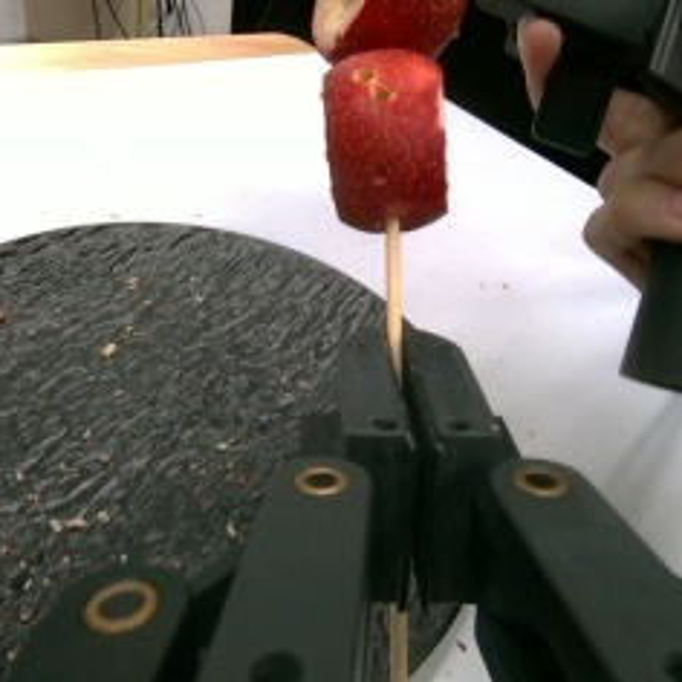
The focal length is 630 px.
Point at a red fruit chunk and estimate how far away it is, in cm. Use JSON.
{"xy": [411, 36], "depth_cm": 10.3}
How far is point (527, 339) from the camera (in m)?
0.32
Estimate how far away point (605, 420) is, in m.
0.28
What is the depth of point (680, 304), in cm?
14.8
